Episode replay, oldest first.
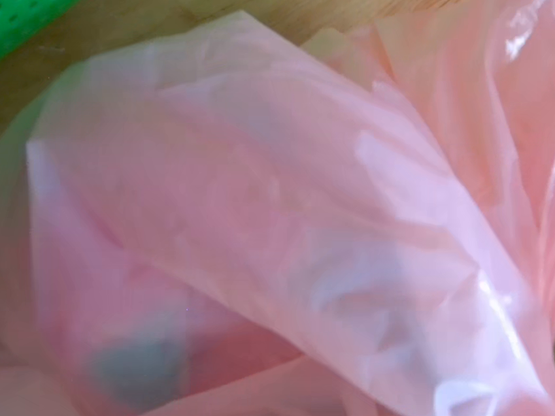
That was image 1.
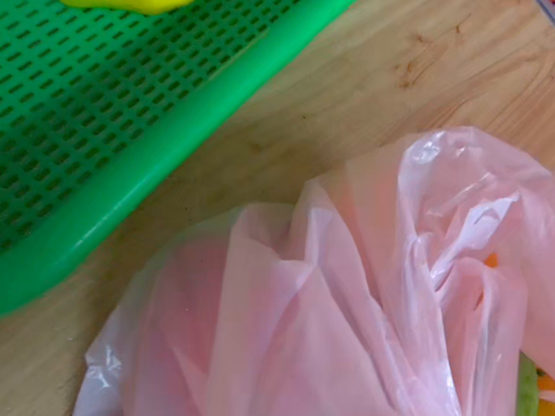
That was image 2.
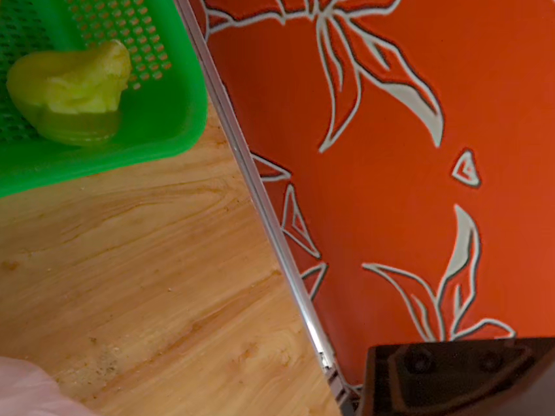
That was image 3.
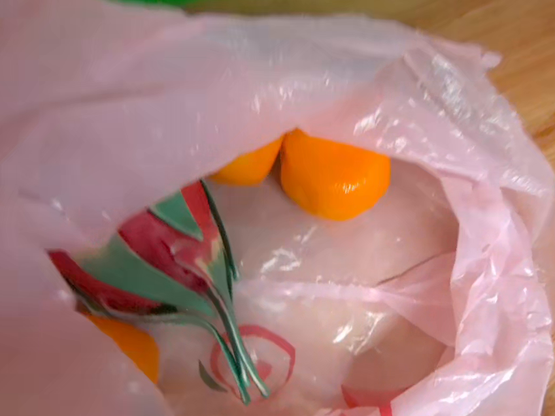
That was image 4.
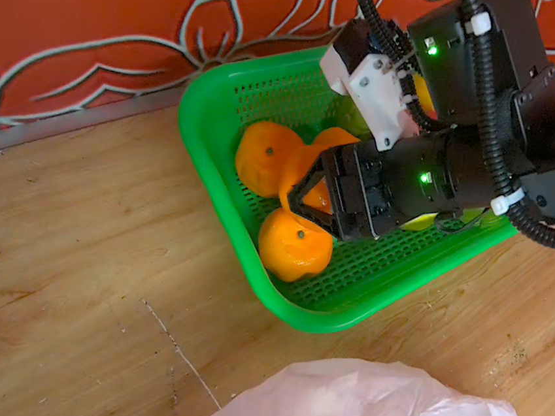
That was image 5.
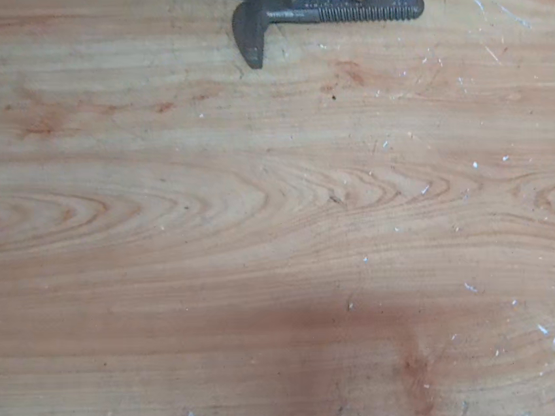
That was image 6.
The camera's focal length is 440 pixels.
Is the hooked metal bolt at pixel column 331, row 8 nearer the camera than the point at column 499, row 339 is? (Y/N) N.
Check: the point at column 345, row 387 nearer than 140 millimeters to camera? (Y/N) N.
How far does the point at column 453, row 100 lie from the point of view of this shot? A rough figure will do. 259 millimeters.
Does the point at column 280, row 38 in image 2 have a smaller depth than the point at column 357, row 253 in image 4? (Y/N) Y.
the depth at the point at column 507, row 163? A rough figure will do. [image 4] 250 millimeters.
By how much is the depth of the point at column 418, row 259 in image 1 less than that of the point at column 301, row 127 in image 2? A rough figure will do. 226 millimeters.
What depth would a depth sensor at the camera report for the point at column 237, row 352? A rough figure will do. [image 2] 144 millimeters.
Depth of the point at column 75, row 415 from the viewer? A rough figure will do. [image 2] 238 millimeters.
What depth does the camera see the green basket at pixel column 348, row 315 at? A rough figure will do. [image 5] 370 millimeters.
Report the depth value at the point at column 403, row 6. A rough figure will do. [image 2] 352 millimeters.
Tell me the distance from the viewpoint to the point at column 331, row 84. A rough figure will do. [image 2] 320 millimeters.
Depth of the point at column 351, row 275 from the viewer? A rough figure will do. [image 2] 149 millimeters.
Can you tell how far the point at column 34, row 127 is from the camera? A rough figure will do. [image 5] 548 millimeters.
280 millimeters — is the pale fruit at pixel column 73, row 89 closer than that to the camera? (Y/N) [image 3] N.
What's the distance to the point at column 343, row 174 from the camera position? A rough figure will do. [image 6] 251 millimeters.
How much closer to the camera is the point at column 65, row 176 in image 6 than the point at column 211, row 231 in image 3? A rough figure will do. 239 millimeters.
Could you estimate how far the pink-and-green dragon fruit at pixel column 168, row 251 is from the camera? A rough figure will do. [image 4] 244 millimeters.
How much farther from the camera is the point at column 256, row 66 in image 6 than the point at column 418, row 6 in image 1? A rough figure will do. 48 millimeters.
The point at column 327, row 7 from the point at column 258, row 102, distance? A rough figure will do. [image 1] 156 millimeters.
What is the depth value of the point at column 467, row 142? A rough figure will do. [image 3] 494 millimeters.
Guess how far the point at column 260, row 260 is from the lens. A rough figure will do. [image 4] 309 millimeters.
